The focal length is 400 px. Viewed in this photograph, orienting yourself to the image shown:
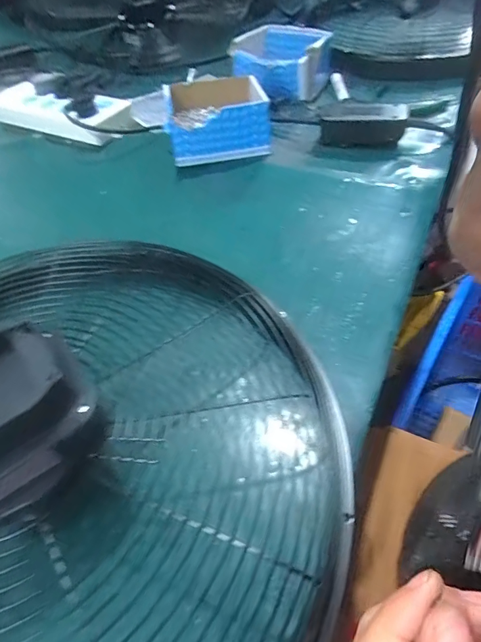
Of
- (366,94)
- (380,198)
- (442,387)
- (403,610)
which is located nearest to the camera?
(403,610)

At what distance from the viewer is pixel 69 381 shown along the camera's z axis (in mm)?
233

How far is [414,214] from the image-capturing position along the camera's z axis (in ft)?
1.570

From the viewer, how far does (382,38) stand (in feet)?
2.263

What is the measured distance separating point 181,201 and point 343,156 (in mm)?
235

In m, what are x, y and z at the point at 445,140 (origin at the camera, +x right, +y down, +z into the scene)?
(0.284, -0.249, 0.556)

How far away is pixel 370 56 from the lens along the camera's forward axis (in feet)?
2.325

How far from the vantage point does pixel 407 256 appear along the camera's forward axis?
0.439 metres

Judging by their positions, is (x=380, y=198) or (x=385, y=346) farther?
(x=380, y=198)

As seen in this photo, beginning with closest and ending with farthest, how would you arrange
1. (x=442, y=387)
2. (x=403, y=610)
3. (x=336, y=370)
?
(x=403, y=610) < (x=336, y=370) < (x=442, y=387)

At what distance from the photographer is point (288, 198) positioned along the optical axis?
20.25 inches

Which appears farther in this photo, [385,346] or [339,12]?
[339,12]

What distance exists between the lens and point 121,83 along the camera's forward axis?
0.784m

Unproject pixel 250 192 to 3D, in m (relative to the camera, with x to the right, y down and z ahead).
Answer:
(0.013, -0.169, 0.530)

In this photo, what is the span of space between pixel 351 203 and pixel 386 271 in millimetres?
122

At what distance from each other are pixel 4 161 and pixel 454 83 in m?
0.741

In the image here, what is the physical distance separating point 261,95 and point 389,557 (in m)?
0.578

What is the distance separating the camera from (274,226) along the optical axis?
19.35 inches

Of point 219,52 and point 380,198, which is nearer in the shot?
point 380,198

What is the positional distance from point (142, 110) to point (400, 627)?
0.737 metres

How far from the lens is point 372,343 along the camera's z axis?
1.219 feet

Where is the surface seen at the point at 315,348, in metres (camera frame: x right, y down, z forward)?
(0.070, 0.025, 0.377)

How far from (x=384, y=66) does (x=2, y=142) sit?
2.162 ft
